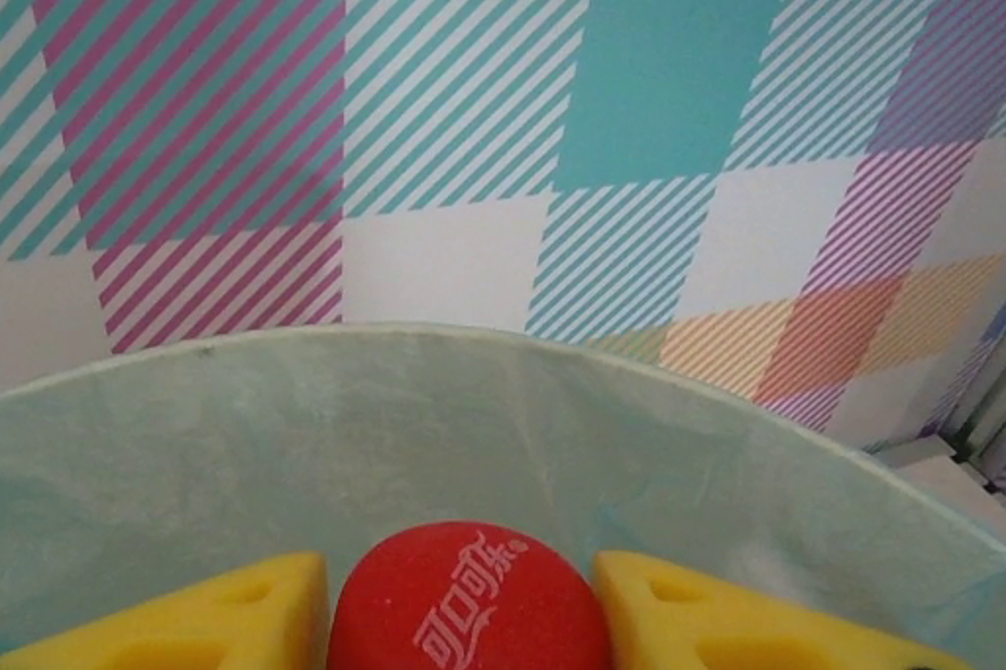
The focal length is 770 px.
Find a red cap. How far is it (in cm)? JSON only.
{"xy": [464, 643], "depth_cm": 7.5}
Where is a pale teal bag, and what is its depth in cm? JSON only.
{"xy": [425, 417], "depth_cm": 17.4}
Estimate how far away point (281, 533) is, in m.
0.17
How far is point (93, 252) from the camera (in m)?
0.26
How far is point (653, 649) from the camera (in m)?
0.07
